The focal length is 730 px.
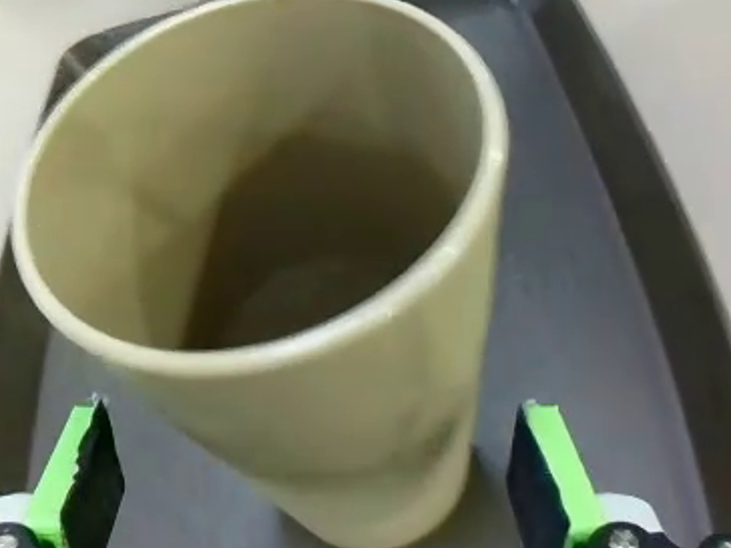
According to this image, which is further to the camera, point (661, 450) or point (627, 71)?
point (627, 71)

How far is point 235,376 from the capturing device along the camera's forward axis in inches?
3.84

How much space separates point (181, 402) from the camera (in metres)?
0.109

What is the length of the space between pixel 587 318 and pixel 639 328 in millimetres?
20

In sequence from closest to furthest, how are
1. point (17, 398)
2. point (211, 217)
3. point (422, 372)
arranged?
point (422, 372) → point (211, 217) → point (17, 398)

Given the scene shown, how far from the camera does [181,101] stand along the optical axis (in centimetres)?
15.1

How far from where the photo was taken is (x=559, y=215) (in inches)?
11.57

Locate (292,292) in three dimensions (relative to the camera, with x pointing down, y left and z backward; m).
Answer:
(0.005, 0.020, -0.203)

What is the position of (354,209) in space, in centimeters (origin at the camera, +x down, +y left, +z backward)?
(-1.6, 0.3, -18.3)

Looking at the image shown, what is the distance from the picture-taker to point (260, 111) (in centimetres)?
16.1

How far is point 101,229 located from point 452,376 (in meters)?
0.076

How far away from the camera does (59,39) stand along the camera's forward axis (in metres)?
0.445

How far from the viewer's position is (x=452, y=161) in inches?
5.75

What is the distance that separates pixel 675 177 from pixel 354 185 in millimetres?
186

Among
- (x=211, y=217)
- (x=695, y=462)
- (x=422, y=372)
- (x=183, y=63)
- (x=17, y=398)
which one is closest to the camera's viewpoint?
(x=422, y=372)

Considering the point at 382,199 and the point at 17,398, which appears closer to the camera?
the point at 382,199

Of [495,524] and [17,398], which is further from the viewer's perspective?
[17,398]

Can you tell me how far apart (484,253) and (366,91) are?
0.177 feet

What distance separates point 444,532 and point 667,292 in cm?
11.9

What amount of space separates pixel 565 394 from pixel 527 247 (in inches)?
2.56

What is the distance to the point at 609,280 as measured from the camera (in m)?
0.274

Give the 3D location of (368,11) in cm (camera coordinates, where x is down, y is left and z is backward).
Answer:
(-5.1, -0.1, -13.5)

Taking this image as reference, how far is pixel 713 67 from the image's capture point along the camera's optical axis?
1.093 feet
